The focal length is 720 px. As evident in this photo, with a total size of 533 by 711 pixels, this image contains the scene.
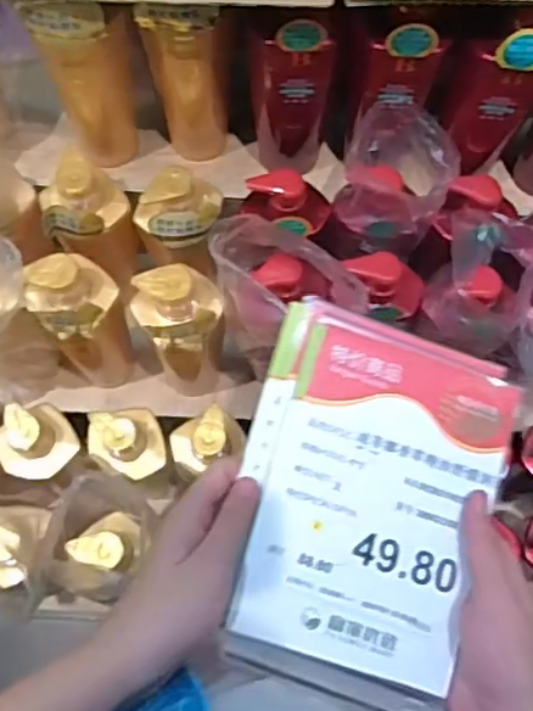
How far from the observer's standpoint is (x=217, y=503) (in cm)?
47.5

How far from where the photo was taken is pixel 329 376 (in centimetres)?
49.1

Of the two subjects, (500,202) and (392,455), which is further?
(500,202)

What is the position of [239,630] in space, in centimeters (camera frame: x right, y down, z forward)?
(-1.6, 16.4, 46.1)

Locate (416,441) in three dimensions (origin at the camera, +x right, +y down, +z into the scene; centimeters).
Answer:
(10.1, 5.6, 49.3)

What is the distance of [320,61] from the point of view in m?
0.584

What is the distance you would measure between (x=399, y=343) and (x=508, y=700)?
21.7 cm

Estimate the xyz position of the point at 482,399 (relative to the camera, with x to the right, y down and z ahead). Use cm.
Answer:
(14.7, 2.9, 49.8)

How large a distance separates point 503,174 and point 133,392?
0.468 m

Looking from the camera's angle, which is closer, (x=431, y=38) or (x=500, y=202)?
(x=431, y=38)

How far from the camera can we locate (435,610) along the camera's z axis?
0.479 metres

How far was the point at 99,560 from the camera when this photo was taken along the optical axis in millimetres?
665

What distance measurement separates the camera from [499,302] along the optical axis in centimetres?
62.9

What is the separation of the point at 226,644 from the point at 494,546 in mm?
174

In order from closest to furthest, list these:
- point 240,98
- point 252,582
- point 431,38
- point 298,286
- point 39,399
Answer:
point 252,582 → point 431,38 → point 298,286 → point 240,98 → point 39,399

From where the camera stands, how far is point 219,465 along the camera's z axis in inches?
19.64

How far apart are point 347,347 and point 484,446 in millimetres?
113

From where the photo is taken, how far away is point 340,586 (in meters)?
0.473

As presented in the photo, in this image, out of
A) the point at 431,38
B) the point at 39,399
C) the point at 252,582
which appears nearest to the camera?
the point at 252,582

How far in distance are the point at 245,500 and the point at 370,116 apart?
35.8 cm

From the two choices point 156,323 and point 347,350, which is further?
point 156,323

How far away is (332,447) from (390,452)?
0.038 m

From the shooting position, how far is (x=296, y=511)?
47.7 centimetres
